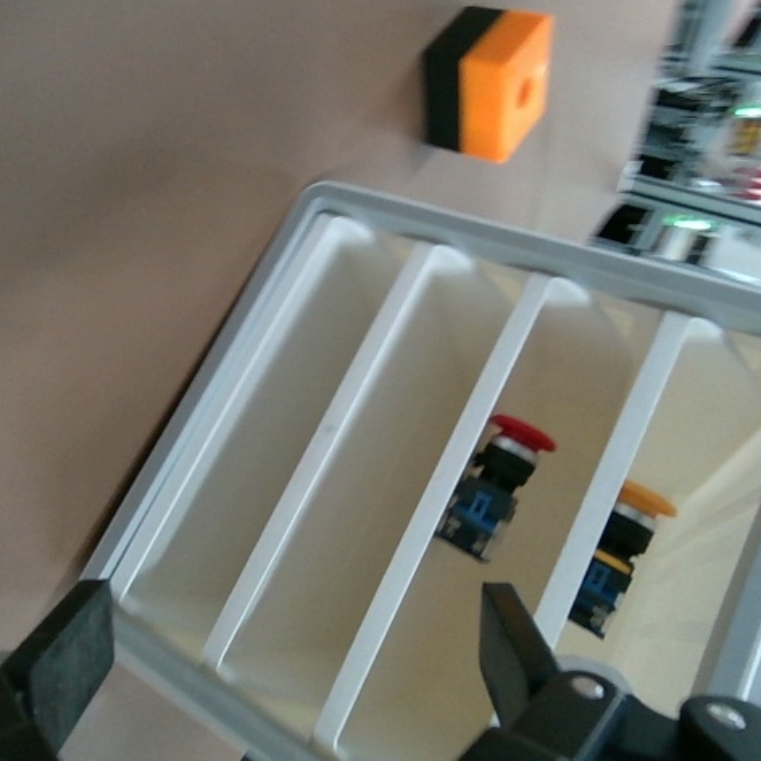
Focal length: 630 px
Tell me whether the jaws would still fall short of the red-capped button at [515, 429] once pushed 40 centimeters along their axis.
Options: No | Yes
No
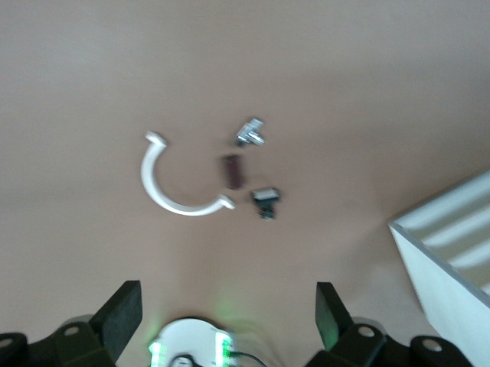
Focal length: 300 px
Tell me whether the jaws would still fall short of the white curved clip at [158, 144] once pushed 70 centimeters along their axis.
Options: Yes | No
No
